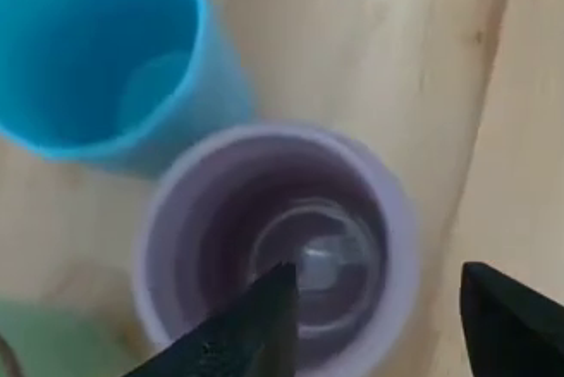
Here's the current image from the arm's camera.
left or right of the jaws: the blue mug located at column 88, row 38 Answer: Left.
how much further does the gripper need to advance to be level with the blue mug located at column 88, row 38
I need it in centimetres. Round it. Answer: 14 centimeters.
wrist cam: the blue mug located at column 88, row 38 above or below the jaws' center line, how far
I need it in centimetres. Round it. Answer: 3 centimeters up.
